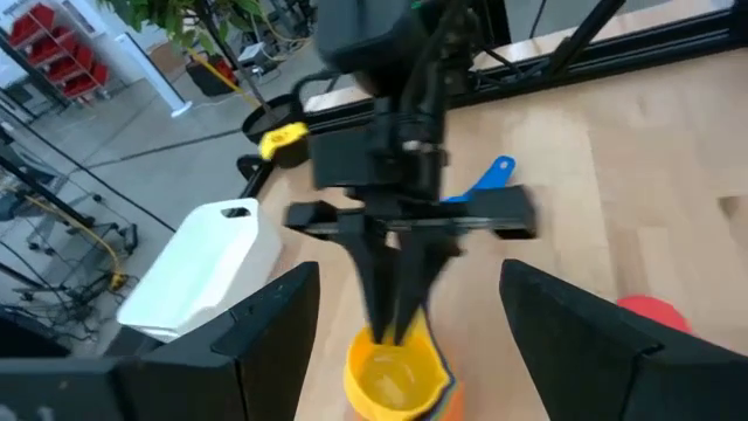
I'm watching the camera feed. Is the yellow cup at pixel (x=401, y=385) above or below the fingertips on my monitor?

The yellow cup at pixel (x=401, y=385) appears below the fingertips in the image.

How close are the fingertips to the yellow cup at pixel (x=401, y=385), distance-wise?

The yellow cup at pixel (x=401, y=385) is 23.0 cm away.

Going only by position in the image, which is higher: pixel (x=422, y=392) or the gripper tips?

In the image, the gripper tips appear higher than pixel (x=422, y=392).

